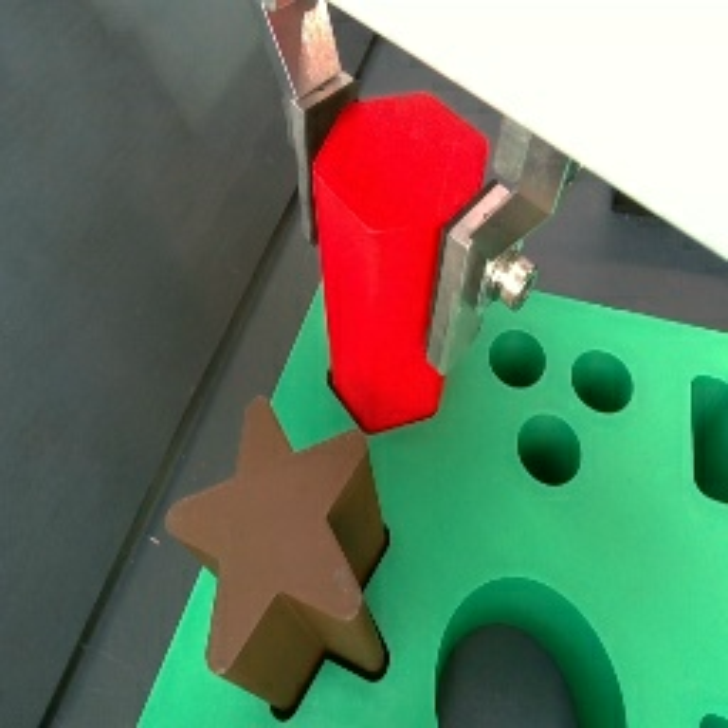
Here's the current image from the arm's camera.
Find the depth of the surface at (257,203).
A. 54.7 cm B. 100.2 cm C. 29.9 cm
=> C
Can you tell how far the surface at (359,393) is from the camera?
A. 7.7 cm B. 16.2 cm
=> B
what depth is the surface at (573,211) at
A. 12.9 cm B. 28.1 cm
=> B
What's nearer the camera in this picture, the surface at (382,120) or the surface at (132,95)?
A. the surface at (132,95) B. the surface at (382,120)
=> B
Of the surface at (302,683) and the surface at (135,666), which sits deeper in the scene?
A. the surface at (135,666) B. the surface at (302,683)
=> A
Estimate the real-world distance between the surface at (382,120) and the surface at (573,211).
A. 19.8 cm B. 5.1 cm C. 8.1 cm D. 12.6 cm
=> A
